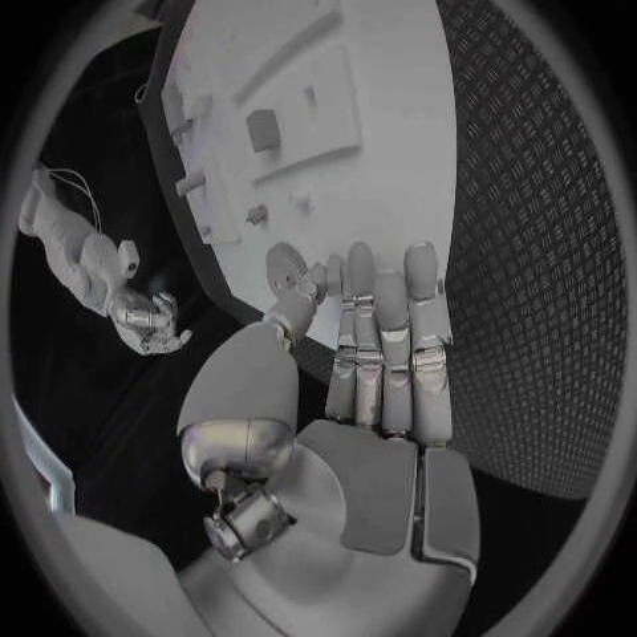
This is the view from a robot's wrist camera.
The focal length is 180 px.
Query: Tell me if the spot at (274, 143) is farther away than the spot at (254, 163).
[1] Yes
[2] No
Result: [2]
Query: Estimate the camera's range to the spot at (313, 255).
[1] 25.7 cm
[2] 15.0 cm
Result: [2]
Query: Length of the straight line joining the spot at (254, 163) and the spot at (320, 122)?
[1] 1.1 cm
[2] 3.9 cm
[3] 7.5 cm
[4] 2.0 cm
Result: [3]
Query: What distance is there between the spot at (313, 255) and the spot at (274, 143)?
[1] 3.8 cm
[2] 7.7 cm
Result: [2]
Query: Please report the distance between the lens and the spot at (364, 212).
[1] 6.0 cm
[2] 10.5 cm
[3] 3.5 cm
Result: [2]
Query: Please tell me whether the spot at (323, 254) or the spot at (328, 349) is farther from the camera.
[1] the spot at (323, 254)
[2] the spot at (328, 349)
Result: [2]
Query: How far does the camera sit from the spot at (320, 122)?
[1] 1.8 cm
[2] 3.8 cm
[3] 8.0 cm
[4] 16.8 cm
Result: [3]
